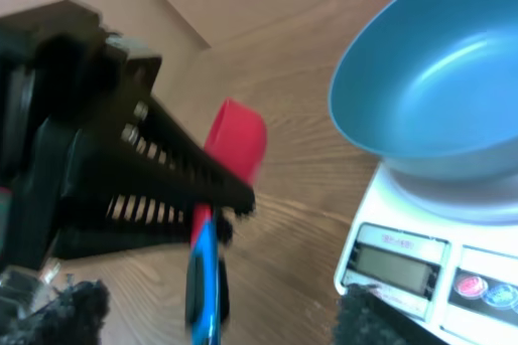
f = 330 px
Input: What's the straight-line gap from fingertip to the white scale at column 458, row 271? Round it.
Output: Roughly 19 centimetres.
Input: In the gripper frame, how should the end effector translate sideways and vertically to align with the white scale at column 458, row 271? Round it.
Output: 15 centimetres right; 7 centimetres down.
